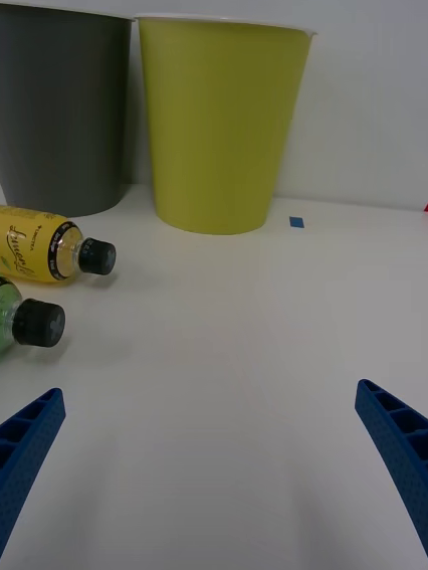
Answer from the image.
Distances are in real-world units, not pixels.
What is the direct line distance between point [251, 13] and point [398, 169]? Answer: Approximately 32 centimeters.
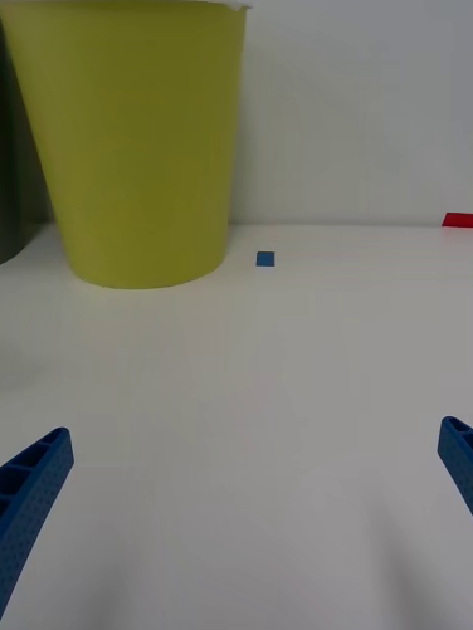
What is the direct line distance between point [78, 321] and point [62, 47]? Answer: Approximately 20 centimeters.
